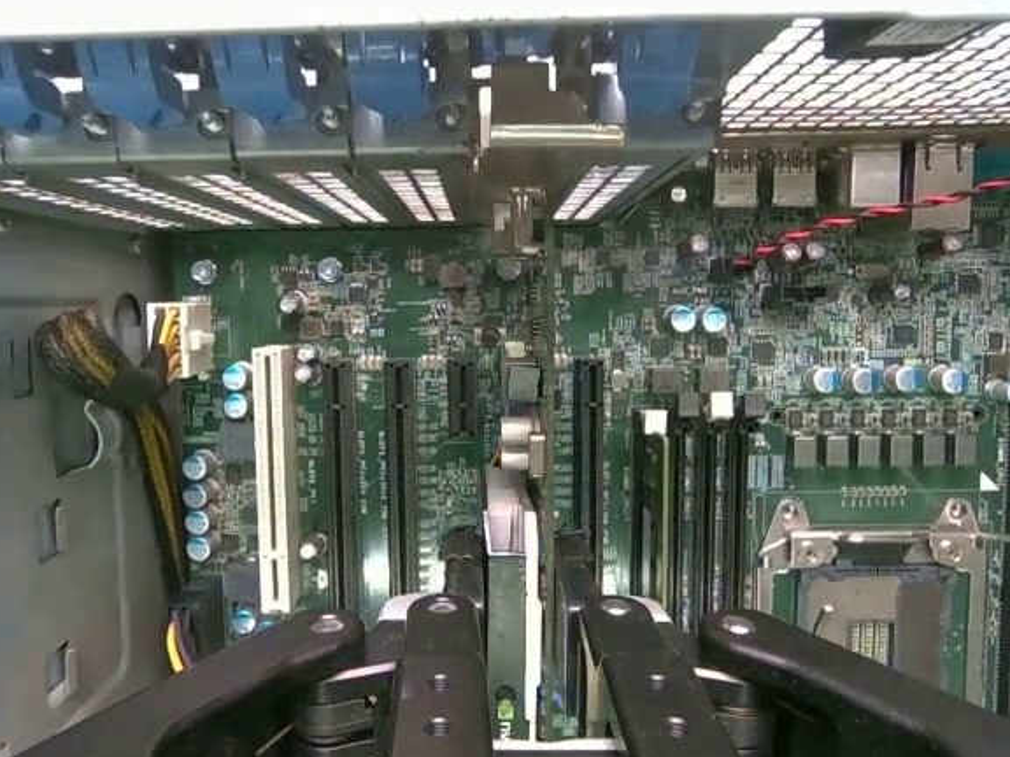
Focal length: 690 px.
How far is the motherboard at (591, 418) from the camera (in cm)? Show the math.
Real size ≈ 27.3 cm
Edge pixels: (183, 391), (1005, 446)
Size in pixels = √((1005 − 183)² + (446 − 391)²) = 824 px
Depth = focal length × real size ÷ size in pixels = 690 × 27.3 ÷ 824 = 22.9 cm
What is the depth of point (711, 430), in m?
0.217
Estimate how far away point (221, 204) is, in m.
0.168
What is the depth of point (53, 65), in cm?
11.0
